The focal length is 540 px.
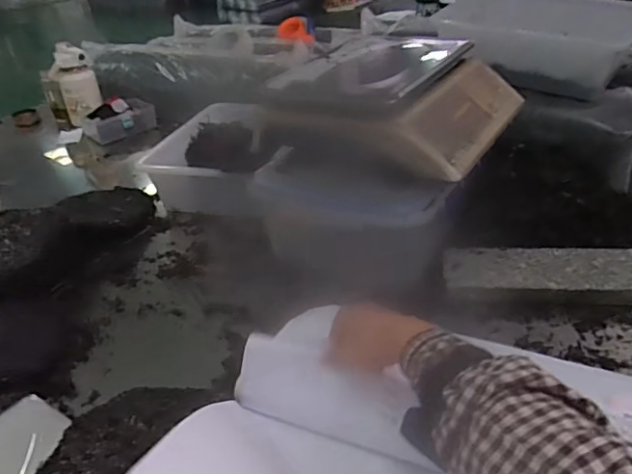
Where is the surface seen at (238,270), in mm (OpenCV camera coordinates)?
(-130, 56, 902)

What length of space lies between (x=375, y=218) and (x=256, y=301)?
8.96 inches

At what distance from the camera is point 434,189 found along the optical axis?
71.2cm

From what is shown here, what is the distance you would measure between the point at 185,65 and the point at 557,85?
925mm

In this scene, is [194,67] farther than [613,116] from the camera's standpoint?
Yes

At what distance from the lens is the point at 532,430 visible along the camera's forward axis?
33.0 centimetres

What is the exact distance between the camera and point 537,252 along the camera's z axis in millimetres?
802

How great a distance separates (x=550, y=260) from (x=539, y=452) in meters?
0.529

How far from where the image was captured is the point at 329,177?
0.807m

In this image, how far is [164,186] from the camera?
104.9 centimetres

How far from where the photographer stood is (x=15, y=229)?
0.895 m

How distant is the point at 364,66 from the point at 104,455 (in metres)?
0.653

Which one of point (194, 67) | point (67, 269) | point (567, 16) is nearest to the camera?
point (67, 269)

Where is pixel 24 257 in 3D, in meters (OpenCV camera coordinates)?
(-0.454, 0.032, 0.838)

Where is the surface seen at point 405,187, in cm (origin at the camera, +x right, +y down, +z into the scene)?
(12.2, -6.8, 73.7)

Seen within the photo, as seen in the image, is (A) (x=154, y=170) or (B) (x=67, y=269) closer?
(B) (x=67, y=269)

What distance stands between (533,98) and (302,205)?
0.556 metres

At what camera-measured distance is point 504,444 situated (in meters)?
0.332

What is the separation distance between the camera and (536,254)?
31.43 inches

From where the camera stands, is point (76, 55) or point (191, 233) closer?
point (191, 233)

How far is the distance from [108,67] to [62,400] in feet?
3.789

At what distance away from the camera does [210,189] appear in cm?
103.6

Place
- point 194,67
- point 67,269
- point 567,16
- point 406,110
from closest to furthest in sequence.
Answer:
1. point 406,110
2. point 67,269
3. point 567,16
4. point 194,67
